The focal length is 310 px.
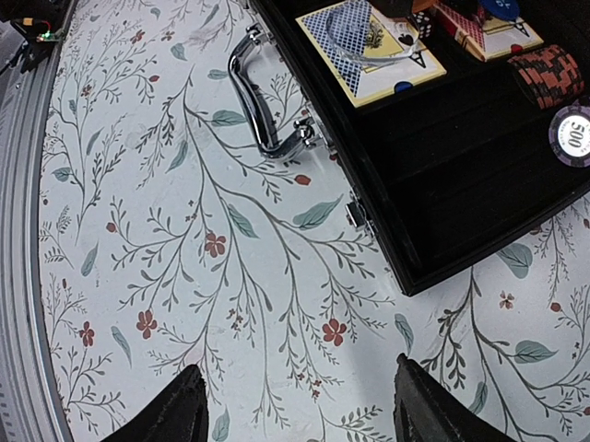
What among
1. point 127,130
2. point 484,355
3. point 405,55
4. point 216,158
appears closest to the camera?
point 484,355

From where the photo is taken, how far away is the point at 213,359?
0.17m

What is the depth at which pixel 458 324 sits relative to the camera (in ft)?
0.50

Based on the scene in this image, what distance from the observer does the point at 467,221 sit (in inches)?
6.10

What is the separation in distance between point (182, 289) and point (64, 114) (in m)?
0.24

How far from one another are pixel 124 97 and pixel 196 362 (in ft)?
0.75

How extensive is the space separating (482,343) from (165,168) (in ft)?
0.77

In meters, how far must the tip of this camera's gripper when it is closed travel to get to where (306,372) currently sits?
0.08

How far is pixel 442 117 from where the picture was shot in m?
0.17

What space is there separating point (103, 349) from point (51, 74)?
1.142 feet

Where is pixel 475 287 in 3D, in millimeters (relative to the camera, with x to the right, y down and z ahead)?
(101, 39, 155)

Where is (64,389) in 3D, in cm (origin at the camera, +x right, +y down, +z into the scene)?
(-19.5, 14.2, 18.6)

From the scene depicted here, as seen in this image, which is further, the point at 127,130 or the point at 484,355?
the point at 127,130

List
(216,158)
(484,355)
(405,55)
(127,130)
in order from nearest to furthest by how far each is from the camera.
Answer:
1. (484,355)
2. (405,55)
3. (216,158)
4. (127,130)

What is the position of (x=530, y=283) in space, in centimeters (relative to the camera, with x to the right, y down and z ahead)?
(13.8, 3.8, 14.8)

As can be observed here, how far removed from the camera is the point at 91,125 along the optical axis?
0.24m

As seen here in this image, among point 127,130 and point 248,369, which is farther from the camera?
point 127,130

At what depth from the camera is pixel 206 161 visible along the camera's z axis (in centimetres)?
20.5

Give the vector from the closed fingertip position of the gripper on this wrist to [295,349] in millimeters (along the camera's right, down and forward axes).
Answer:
(-2, 21, 72)

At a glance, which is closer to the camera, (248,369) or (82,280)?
(248,369)

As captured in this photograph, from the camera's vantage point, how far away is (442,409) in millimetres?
62

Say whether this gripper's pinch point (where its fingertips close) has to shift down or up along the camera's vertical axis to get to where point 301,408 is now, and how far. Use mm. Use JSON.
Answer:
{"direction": "down", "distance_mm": 55}

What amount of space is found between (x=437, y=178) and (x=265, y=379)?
148mm

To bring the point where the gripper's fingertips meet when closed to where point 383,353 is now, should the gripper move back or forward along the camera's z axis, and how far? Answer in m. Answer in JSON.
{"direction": "forward", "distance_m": 0.063}

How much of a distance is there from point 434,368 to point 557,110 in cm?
17.7

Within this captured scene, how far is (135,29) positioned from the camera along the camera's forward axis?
26.7cm

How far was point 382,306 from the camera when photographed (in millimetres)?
163
